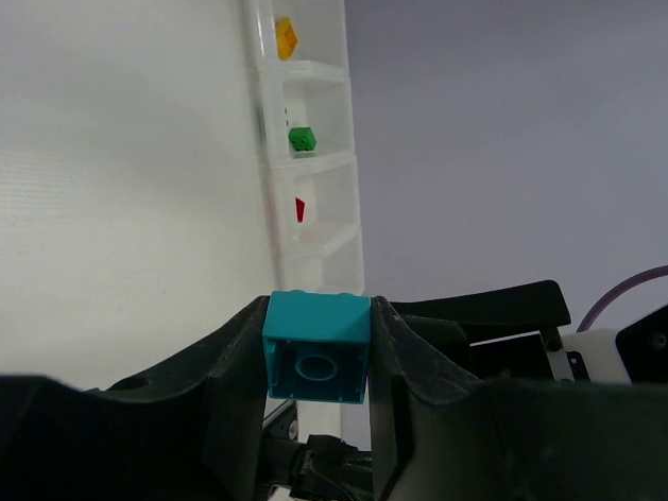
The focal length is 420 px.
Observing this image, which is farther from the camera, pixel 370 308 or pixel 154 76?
pixel 154 76

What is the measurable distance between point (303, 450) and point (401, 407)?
54.9 cm

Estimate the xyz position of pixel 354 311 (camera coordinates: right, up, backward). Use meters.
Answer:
(0.006, -0.019, -0.129)

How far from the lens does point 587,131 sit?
25.34 inches

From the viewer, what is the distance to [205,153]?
1.525ft

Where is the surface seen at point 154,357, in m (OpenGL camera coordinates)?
(-0.178, -0.106, -0.407)

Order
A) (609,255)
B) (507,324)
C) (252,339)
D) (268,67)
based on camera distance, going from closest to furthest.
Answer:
(252,339), (507,324), (268,67), (609,255)

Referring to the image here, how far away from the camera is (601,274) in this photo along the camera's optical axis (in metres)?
0.658

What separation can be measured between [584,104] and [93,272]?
2.308 ft

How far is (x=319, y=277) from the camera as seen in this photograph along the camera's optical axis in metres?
0.745

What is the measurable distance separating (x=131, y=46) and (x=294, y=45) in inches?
11.25

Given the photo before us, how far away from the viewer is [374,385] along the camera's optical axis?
0.107m

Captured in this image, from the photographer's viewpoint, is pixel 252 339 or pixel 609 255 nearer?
pixel 252 339

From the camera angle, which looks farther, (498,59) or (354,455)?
(498,59)

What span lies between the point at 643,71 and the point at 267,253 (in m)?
0.609

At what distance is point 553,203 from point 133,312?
63.1 cm

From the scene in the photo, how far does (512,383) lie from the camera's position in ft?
0.114

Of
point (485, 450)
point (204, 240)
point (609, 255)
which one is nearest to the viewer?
point (485, 450)

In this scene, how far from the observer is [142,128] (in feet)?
1.264

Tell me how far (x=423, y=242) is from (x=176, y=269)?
1.531 ft

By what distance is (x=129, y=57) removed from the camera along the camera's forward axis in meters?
0.369

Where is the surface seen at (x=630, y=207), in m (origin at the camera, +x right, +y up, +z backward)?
(0.454, 0.066, -0.634)

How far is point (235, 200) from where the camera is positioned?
51.7cm
